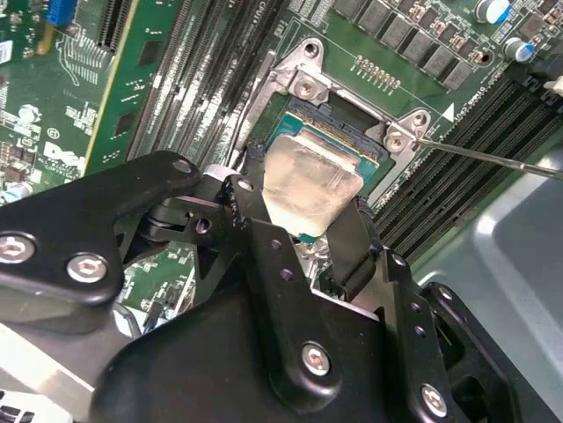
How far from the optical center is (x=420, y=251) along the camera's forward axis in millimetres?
193

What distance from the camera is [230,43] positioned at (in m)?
0.133

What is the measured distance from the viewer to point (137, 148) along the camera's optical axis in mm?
156

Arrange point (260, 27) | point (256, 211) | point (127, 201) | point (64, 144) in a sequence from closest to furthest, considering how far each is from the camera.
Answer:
point (127, 201) → point (256, 211) → point (260, 27) → point (64, 144)

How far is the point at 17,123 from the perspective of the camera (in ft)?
0.505

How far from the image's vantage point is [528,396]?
3.32 inches

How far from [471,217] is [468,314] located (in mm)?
89

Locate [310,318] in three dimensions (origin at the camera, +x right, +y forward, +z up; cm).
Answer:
(0.6, 7.0, -2.2)

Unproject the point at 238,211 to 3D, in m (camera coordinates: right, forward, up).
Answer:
(-0.011, 0.098, 0.000)

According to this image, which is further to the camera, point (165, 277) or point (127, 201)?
point (165, 277)

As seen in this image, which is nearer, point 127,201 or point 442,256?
point 127,201

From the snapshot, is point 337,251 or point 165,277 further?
point 165,277

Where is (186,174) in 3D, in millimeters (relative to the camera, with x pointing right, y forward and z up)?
(-27, 103, 10)

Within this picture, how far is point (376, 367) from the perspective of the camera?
3.02 inches

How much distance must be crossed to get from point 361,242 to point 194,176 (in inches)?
2.60

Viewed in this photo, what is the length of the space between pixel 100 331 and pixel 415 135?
0.141 meters

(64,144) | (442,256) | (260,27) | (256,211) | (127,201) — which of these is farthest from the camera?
(442,256)

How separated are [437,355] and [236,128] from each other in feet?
0.377

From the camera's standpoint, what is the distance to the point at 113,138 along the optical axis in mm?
134

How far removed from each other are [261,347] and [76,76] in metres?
0.137

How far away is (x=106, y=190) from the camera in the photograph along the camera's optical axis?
80mm

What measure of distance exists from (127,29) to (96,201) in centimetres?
5.8

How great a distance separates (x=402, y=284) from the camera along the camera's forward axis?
10.7cm
